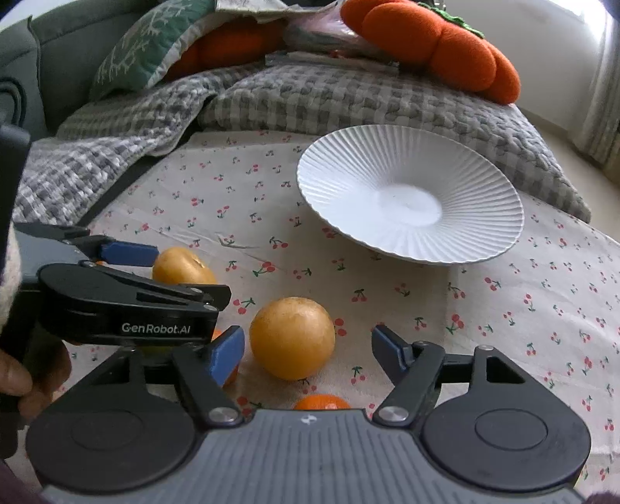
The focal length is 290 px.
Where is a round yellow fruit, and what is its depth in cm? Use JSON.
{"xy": [293, 337], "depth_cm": 14.8}
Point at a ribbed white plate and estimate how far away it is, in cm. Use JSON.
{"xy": [388, 163], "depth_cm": 29.1}
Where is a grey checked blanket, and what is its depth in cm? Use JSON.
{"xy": [310, 97], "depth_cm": 34.8}
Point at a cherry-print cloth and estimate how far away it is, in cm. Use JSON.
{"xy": [523, 310], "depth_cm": 19.5}
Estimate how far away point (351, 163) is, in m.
0.281
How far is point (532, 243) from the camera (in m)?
0.244
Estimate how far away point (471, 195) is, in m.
0.250
